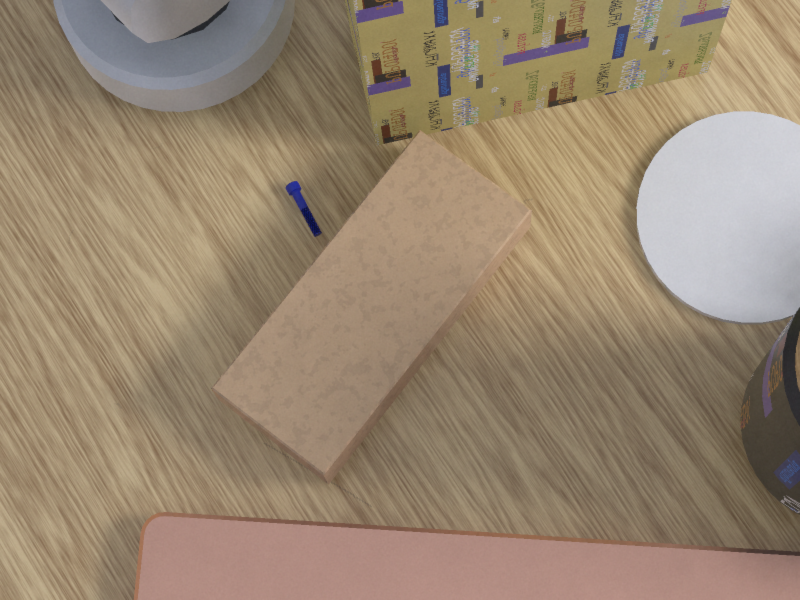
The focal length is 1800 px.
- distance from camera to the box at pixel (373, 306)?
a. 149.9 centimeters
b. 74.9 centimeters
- b
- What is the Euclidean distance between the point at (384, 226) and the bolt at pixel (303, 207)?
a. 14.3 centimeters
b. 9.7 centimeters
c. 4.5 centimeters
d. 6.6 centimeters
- c
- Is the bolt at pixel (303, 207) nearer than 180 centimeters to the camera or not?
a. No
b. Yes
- b
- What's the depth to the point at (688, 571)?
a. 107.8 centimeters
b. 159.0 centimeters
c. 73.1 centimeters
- c
